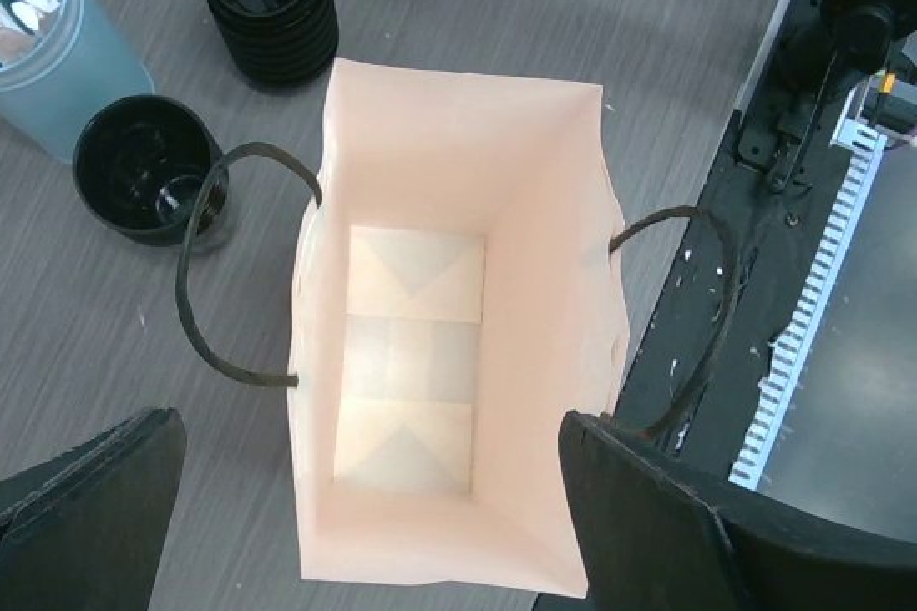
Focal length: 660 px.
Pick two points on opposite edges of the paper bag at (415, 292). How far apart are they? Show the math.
Real size ~ 20.3 cm
Edge pixels: (388, 582), (437, 72)
Size in the image = sqrt((437 - 388)**2 + (582 - 72)**2) = 512 px
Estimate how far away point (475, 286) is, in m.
0.529
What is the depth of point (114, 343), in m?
0.521
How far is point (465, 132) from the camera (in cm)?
29.3
